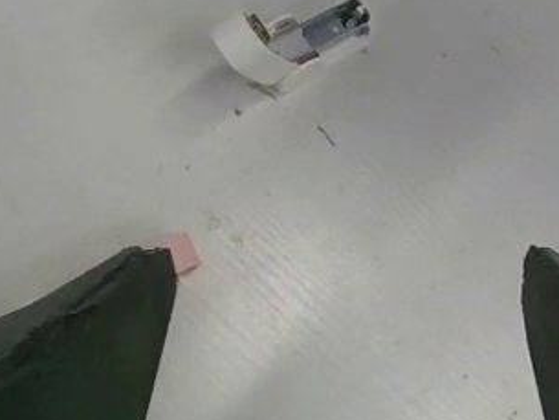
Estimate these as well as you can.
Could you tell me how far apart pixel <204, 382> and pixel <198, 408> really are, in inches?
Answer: ~0.4in
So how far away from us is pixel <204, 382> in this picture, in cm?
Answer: ~31.3cm
